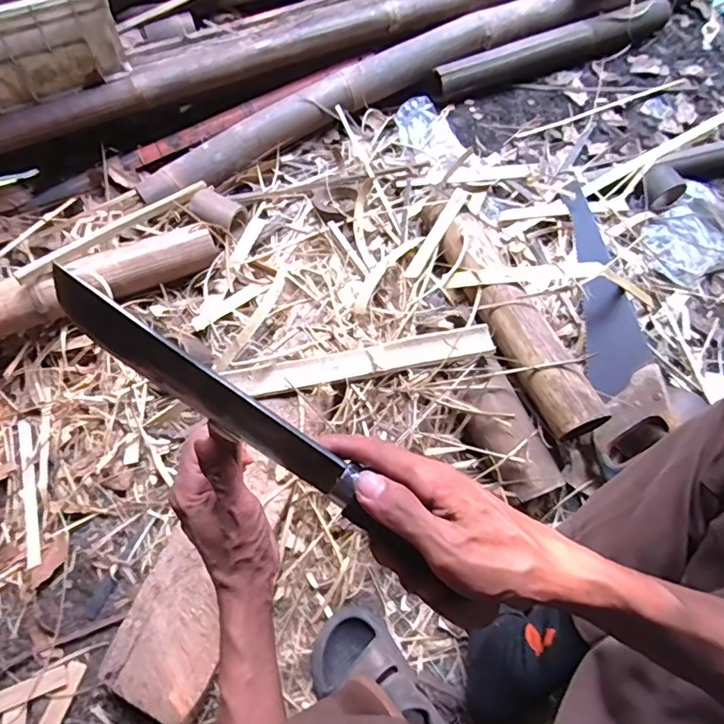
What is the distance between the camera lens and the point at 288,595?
2.194 ft

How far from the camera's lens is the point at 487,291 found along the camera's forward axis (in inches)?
30.12

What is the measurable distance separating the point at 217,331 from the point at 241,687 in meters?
0.579

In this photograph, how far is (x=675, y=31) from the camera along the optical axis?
3.831 ft

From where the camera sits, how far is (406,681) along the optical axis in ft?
1.979

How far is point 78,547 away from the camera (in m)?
0.694

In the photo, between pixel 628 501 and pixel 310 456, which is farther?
pixel 628 501

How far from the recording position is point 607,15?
3.525ft

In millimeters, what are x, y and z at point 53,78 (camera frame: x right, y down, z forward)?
(-518, -476, 865)

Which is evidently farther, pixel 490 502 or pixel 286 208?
pixel 286 208

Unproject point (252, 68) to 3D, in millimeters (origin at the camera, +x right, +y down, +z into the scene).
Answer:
(-206, -551, 967)

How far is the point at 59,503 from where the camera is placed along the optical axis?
72.1 cm

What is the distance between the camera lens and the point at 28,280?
2.436 feet

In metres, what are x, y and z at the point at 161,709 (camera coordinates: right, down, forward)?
(-0.226, 0.392, 0.581)

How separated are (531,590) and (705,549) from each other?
254 millimetres

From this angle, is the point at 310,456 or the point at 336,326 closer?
the point at 310,456

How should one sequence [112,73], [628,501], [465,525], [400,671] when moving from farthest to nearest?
[112,73] > [400,671] > [628,501] > [465,525]

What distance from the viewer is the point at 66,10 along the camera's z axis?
810 millimetres

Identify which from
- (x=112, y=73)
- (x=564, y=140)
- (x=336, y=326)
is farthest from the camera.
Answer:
(x=564, y=140)

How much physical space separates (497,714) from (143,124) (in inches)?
44.37

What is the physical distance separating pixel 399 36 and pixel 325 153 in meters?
0.298

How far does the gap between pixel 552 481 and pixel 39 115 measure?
995mm

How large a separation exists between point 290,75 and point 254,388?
2.325 ft
